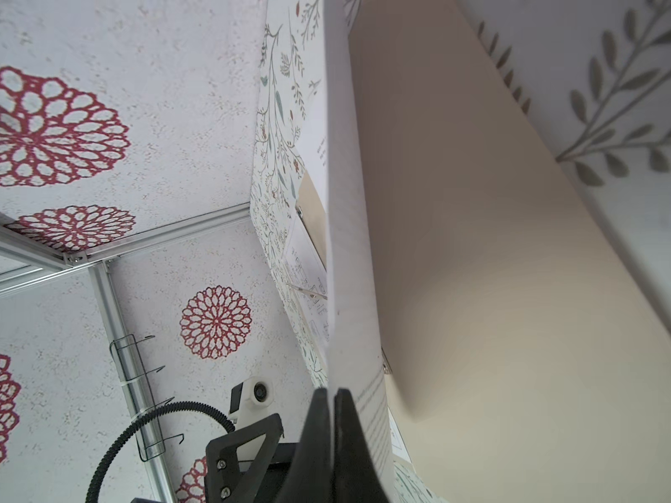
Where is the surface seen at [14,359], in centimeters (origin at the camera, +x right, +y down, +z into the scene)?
(-66.1, 20.7, 57.8)

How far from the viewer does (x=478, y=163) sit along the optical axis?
4.78 inches

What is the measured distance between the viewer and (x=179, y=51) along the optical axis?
1.037 feet

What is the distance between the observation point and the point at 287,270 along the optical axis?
53.1cm

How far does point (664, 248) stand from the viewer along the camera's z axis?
0.267 feet

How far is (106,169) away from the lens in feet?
1.44

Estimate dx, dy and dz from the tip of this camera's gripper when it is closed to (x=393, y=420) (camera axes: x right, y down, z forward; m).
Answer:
(0.063, 0.120, 0.209)

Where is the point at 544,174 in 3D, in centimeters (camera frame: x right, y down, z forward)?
(7.4, -2.6, 10.0)

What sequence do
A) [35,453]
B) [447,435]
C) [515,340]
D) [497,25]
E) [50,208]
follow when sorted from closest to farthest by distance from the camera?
[497,25], [515,340], [447,435], [50,208], [35,453]

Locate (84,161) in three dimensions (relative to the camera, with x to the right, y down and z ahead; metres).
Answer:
(-0.368, -0.124, 0.405)

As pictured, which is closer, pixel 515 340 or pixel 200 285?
pixel 515 340

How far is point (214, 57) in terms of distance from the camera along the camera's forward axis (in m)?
0.34

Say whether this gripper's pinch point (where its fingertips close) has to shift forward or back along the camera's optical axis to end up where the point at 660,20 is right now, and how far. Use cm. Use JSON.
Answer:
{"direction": "back", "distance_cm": 2.7}

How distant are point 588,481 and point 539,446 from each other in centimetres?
2.0

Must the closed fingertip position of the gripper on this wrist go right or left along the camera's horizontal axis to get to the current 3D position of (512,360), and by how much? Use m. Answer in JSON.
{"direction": "right", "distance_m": 0.089}

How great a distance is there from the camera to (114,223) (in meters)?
0.59

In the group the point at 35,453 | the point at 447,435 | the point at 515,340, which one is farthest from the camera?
the point at 35,453

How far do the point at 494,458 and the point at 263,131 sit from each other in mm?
405

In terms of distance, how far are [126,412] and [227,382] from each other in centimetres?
21.0

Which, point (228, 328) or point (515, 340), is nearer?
point (515, 340)

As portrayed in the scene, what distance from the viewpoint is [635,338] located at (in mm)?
94

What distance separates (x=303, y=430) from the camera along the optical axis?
7.5 cm

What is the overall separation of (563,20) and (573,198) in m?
0.05

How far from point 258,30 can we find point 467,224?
302mm

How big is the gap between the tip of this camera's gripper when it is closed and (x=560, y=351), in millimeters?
97

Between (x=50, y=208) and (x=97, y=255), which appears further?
(x=97, y=255)

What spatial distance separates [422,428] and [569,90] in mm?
248
